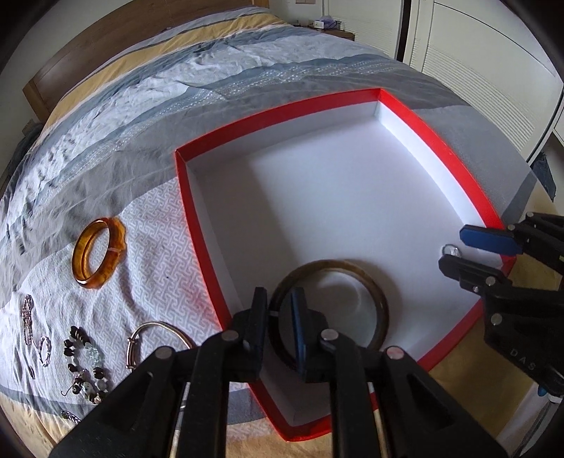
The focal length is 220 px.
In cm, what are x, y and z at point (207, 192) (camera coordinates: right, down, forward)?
(-5.8, -3.7, 16.8)

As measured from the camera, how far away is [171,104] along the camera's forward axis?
0.927 ft

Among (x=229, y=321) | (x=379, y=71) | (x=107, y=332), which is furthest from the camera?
(x=379, y=71)

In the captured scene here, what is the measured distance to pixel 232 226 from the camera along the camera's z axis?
0.157 m

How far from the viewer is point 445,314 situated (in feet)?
0.375

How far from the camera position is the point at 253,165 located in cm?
17.8

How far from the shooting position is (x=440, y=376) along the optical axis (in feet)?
0.308

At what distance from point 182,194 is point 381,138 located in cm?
19.0

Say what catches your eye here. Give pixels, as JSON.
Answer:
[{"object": "beaded bracelet", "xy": [86, 363]}, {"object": "thin silver bangle", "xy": [158, 334]}, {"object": "amber bangle", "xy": [98, 254]}, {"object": "silver ring", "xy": [451, 251]}, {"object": "dark brown bangle", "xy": [367, 278]}]

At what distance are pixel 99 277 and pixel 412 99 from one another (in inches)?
18.14

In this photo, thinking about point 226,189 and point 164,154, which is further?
point 164,154

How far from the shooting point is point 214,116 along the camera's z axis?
234mm

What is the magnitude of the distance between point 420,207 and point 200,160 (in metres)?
0.186

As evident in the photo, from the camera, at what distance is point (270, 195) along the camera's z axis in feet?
0.543

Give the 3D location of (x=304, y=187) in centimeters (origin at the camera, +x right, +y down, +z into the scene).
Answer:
(2.0, -3.9, 16.7)

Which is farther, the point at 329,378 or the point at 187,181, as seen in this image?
the point at 187,181

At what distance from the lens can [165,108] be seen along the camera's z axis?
279mm

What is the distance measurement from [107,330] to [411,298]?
0.779 feet
